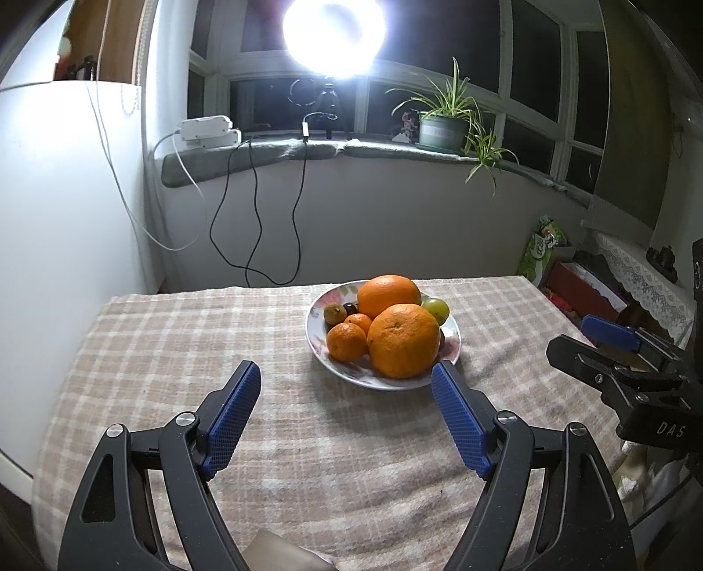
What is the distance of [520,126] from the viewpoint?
1.26m

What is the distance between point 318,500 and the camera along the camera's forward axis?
16.4 centimetres

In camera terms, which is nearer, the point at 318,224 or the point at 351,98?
the point at 318,224

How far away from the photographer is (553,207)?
2.474ft

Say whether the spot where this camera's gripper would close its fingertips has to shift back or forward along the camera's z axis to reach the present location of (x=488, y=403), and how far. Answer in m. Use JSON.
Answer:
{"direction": "back", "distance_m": 0.048}

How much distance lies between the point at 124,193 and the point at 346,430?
0.59 m

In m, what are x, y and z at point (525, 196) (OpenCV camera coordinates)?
(0.590, -0.318, 0.710)

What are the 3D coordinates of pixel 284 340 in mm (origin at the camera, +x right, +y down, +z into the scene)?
(-74, 58, 313)

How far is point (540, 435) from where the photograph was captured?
6.4 centimetres

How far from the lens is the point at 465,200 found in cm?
68.5

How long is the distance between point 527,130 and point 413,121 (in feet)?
3.09

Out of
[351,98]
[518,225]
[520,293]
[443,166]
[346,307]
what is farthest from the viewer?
[351,98]

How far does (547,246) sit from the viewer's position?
0.73 metres

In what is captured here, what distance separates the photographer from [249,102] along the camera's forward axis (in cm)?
103.0

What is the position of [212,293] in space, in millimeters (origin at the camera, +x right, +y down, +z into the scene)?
(-203, 2, 373)

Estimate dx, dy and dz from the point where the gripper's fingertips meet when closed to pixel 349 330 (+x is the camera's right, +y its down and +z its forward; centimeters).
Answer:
(0.2, 0.2, 12.4)

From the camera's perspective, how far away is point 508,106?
1158 mm

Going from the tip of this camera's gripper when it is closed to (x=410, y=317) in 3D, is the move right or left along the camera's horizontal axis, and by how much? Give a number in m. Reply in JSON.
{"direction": "right", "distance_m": 0.059}

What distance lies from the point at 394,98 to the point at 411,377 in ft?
4.53

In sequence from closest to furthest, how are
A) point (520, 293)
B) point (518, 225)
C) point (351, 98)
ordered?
point (520, 293), point (518, 225), point (351, 98)

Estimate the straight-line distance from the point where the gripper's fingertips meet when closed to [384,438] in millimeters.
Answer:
135

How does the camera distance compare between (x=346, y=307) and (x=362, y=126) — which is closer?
(x=346, y=307)

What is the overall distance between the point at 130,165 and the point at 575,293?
4.220ft

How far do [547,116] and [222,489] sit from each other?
91.66 inches

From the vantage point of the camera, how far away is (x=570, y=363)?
0.10m

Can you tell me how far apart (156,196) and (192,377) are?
50.0cm

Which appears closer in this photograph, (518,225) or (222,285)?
(222,285)
